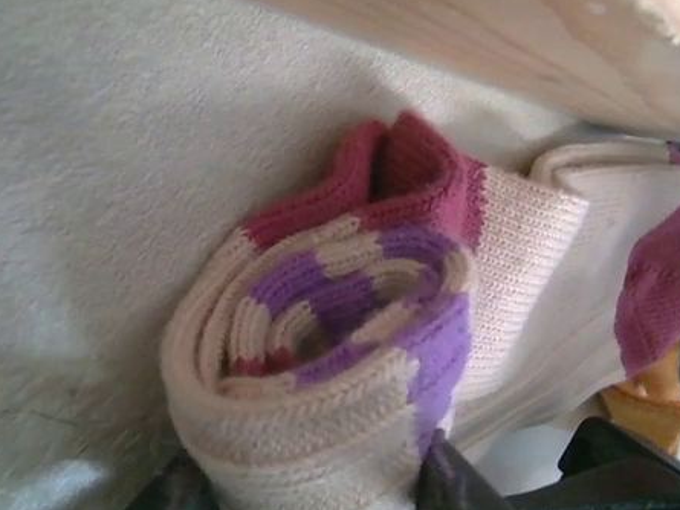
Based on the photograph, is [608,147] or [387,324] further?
[608,147]

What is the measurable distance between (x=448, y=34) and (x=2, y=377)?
0.247ft

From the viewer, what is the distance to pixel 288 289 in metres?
0.085

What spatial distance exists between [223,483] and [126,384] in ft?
0.075

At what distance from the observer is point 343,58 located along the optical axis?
0.332 feet

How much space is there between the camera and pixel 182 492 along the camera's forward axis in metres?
0.072

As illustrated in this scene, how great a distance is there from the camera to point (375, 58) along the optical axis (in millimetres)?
107

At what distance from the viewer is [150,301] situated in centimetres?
8.3

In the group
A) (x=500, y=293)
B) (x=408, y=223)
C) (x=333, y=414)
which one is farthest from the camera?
(x=500, y=293)

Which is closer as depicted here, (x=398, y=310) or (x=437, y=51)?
(x=398, y=310)

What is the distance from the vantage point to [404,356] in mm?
71

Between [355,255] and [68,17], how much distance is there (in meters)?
0.048

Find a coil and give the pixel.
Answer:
(324, 351)

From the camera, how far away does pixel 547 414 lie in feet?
0.569

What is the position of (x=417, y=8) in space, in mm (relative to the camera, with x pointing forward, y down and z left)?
(73, -30, -9)

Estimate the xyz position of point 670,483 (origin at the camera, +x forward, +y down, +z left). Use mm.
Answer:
(140, 52, -75)

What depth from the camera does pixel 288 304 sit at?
0.279ft
